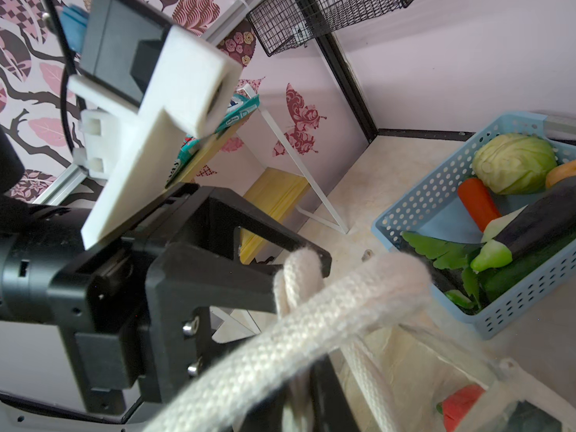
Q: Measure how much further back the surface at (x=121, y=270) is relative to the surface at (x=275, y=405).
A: 4.2 cm
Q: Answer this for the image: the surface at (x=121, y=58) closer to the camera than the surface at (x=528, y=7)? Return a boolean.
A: True
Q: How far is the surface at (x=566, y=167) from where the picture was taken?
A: 31.8 cm
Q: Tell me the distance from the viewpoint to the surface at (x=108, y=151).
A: 11.4 cm
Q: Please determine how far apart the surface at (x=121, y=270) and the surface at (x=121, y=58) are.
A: 7.4 cm
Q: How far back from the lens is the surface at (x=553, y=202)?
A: 28.4 cm
